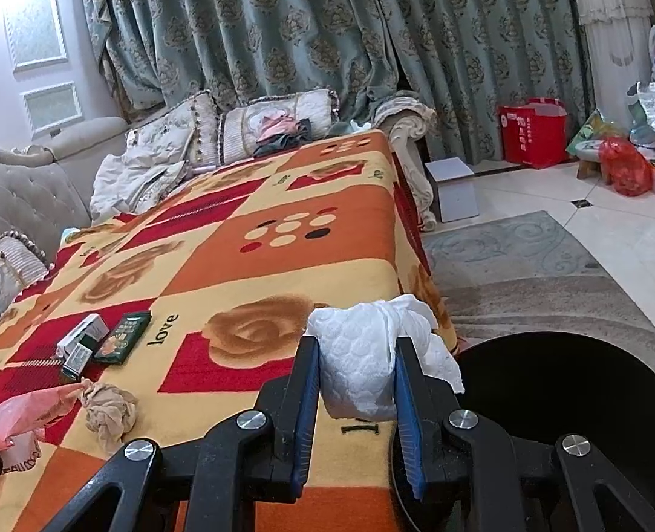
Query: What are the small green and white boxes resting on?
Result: The small boxes are on the patterned blanket covering the bed.
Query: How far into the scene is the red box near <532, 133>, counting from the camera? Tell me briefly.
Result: Looks like 171.3 cm.
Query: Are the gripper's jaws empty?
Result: No, they are holding something white and crumpled.
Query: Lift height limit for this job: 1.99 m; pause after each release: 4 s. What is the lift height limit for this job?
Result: The lift height limit is 1.99 m.
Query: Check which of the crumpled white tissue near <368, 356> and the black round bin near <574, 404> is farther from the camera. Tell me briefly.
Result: Probably the black round bin.
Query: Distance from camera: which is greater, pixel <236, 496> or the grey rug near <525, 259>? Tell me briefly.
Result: The grey rug near <525, 259>, it's more distant.
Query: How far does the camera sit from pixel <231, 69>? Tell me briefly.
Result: About 186.1 cm from the camera.
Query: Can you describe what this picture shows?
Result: A black gripper holds a white crumpled tissue in a bedroom, with a bed under a colourful patterned blanket, a round black container, a rug and long patterned curtains.
